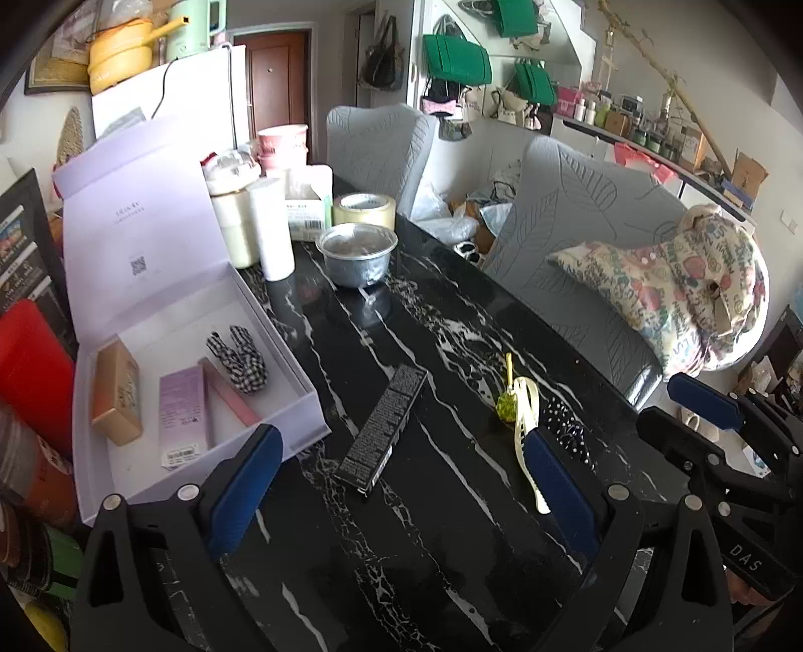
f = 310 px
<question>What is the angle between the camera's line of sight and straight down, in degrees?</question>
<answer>47°.</answer>
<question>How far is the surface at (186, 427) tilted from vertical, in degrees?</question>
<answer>83°.</answer>
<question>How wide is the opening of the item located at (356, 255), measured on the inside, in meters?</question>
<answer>0.088 meters.</answer>
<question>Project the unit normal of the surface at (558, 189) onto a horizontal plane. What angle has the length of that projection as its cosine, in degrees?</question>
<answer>24°.</answer>
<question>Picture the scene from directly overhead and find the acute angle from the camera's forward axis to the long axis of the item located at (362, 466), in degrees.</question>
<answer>21°.</answer>
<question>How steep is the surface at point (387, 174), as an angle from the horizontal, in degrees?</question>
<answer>73°.</answer>
